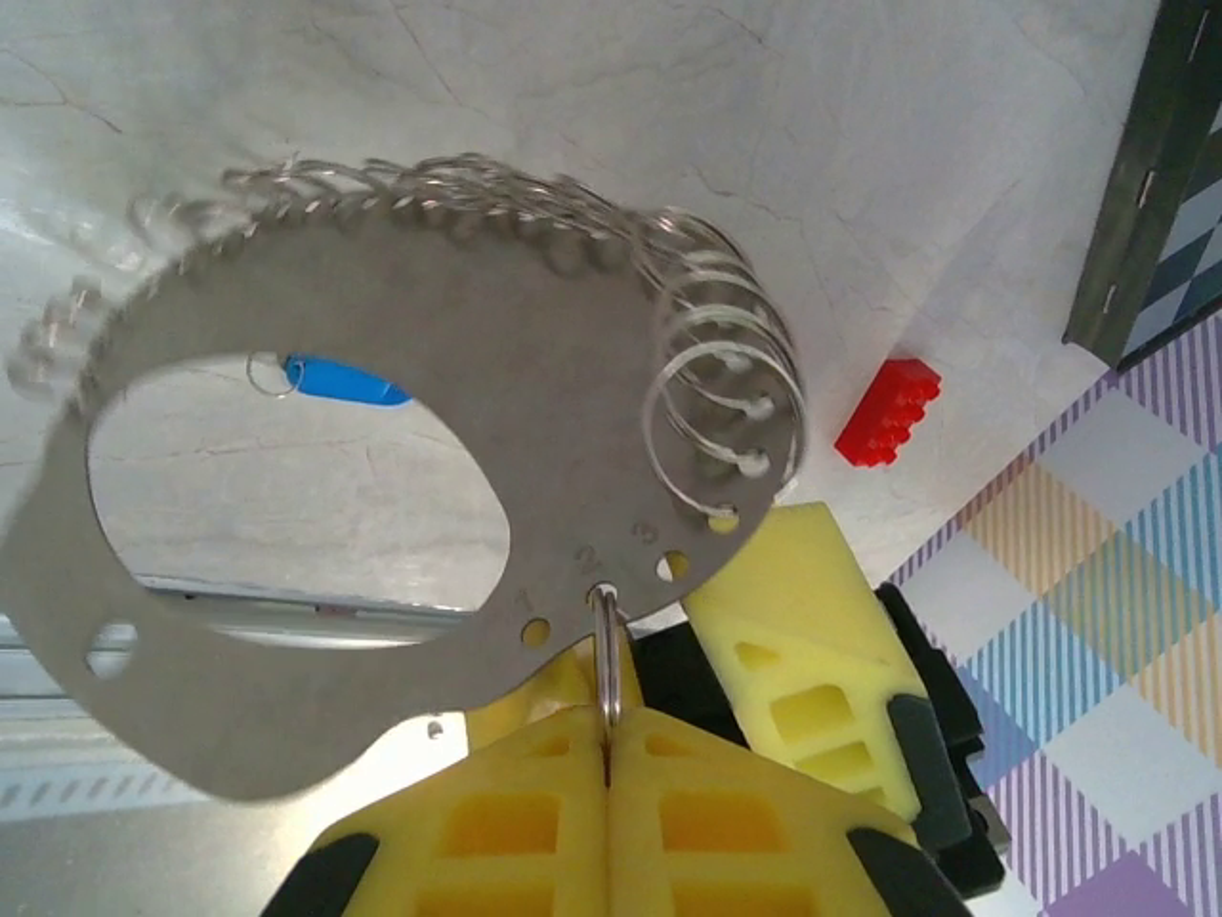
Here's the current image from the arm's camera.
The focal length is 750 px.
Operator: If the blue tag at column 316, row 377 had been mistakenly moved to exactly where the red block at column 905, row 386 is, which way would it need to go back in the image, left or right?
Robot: left
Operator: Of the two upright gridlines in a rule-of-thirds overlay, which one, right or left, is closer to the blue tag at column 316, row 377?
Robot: left
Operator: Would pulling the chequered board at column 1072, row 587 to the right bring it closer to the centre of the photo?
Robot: no
